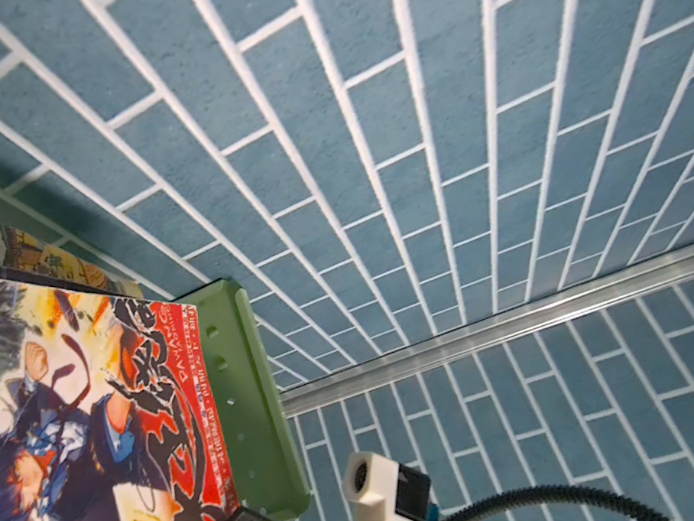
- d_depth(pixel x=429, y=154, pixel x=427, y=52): 8.8 cm
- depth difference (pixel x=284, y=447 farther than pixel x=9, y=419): 28.8 cm
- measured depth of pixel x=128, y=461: 20.6 cm
